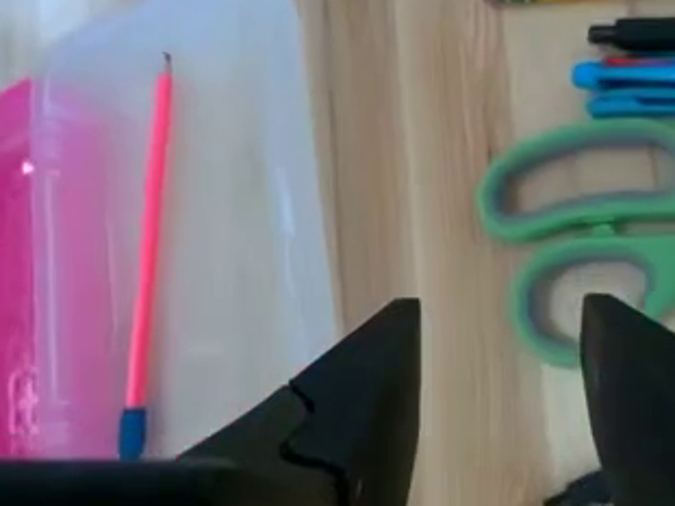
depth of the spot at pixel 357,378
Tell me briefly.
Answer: I'd estimate 0.078 metres.
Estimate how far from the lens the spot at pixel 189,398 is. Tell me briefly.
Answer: That's 0.308 metres.
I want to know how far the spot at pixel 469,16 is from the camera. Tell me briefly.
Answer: Roughly 0.249 metres.
